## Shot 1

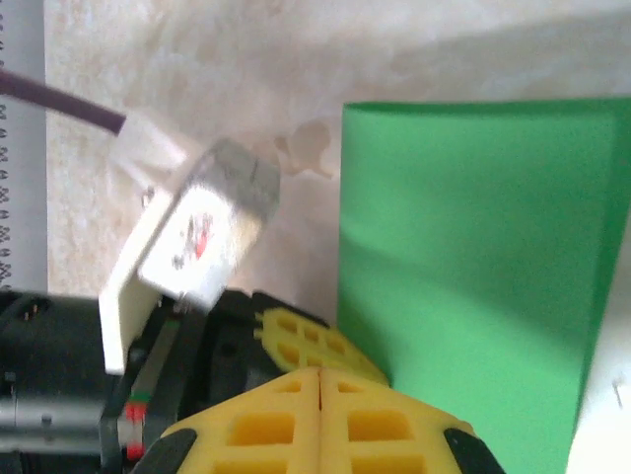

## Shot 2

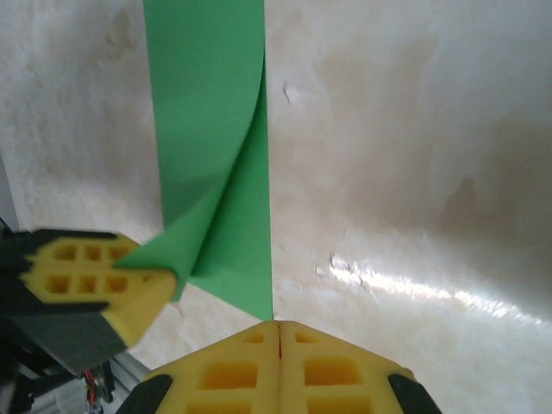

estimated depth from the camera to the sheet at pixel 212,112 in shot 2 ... 0.178 meters
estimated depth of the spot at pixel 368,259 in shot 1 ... 0.158 meters
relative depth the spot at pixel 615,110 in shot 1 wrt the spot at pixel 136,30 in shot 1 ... -0.222 meters
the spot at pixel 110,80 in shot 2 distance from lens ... 0.250 meters
